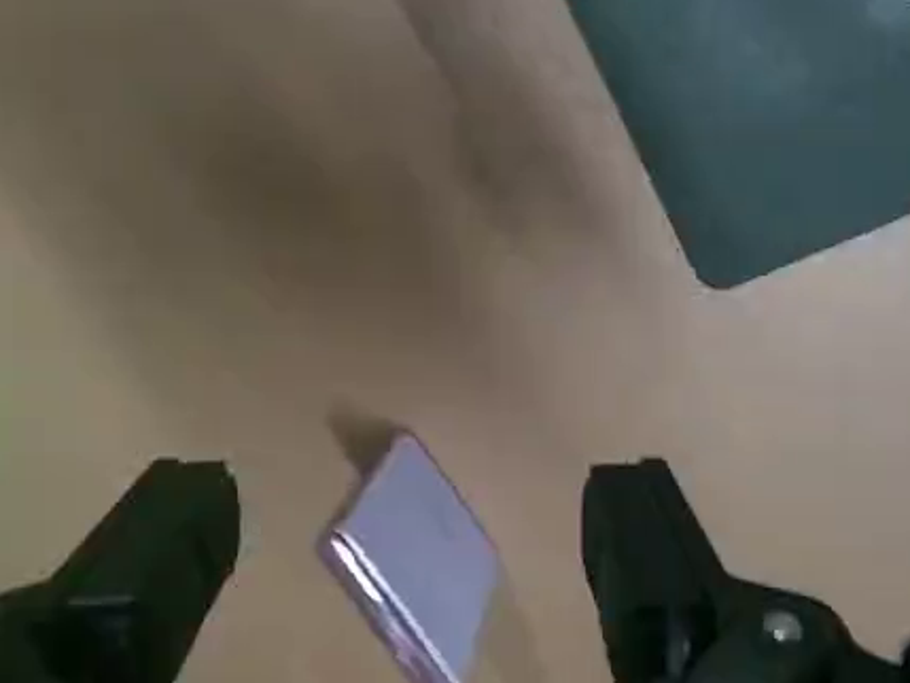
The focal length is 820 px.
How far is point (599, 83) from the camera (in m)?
0.322
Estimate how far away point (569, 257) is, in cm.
33.9
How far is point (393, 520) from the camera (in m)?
0.317
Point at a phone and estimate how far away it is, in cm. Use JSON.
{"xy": [416, 561], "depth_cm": 31.4}
